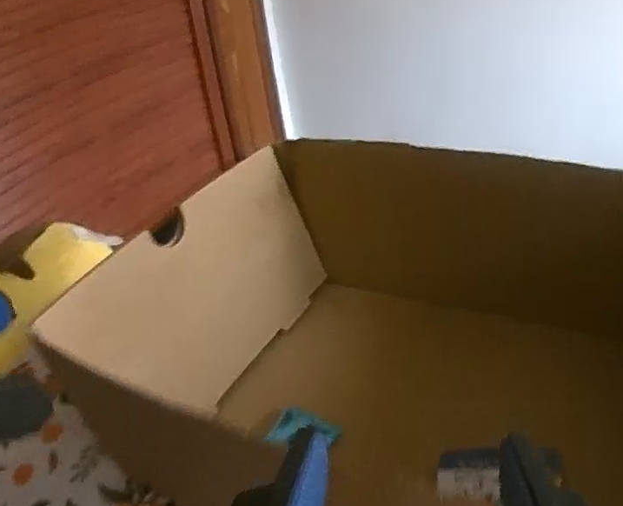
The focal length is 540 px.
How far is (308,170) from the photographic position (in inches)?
15.68

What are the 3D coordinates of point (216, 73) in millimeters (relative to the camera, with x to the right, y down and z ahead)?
(-225, -406, 1161)

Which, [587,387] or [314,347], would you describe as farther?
[314,347]

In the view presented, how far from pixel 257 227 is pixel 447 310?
0.152 m

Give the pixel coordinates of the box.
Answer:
(513, 269)

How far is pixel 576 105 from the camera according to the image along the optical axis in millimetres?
1668

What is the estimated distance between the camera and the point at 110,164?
0.968 metres

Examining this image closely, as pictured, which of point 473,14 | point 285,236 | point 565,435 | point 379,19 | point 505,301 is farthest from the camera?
point 379,19

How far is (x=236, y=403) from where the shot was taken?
1.131 feet

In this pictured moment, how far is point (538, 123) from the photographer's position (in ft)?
5.828

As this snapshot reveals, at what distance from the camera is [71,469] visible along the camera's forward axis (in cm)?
32.1

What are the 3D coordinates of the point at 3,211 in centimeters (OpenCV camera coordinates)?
(-51.2, -7.8, 77.8)

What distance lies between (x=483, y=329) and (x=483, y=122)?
67.25 inches

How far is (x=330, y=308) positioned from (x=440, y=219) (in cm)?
11.4

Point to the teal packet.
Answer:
[299, 420]

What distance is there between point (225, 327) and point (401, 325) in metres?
0.126

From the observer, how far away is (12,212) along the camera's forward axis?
2.606 ft

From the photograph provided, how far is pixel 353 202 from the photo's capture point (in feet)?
1.275

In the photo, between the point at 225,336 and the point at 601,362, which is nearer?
the point at 601,362
